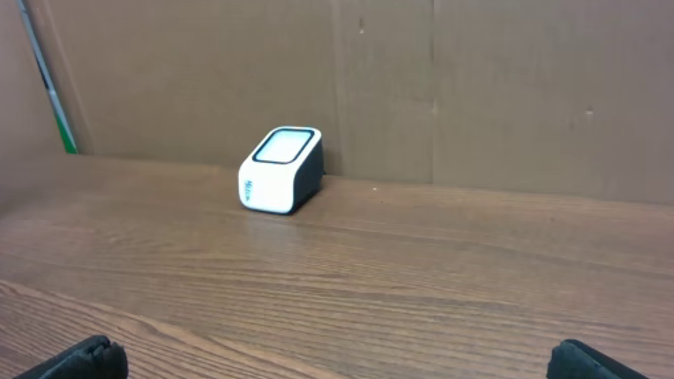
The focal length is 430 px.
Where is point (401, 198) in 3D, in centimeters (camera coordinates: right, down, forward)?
(9.1, 1.2, 60.7)

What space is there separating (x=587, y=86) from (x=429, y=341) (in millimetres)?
376

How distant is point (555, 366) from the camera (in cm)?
9.2

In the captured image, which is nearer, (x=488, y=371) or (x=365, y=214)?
(x=488, y=371)

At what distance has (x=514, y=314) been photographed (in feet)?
1.211

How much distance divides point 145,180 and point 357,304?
52.2 centimetres

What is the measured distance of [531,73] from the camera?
21.08 inches

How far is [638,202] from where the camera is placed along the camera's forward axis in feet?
1.762

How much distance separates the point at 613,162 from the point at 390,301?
1.164 feet

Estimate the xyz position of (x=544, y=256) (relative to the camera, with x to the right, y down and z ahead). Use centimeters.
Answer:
(21.9, 7.1, 44.6)

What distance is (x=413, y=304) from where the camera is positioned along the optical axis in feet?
1.294

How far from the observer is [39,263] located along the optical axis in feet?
1.730

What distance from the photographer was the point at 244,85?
28.90 inches

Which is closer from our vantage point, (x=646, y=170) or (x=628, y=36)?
(x=628, y=36)

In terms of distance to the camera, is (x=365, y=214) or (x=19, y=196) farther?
(x=19, y=196)

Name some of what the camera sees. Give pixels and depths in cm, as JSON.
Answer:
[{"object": "brown cardboard wall", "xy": [522, 58], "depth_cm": 53.4}, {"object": "thin green-tipped rod", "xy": [41, 64], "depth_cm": 97.1}]

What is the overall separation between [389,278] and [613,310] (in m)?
0.200

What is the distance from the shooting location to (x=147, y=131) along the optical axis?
89.8 centimetres
